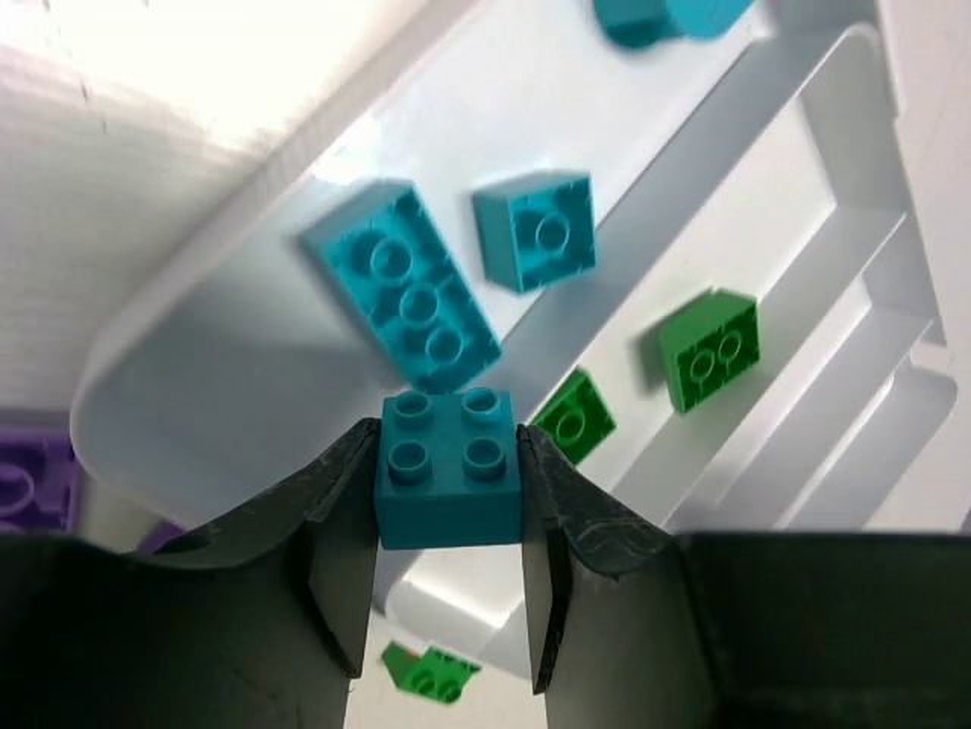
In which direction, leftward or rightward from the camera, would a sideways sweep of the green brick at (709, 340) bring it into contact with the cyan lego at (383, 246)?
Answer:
leftward
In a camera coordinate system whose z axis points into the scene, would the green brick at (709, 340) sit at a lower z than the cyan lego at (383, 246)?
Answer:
no
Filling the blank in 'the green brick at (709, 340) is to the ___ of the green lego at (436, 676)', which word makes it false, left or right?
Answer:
left
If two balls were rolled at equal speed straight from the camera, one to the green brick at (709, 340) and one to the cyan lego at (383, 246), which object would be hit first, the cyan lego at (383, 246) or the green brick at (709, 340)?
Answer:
the cyan lego
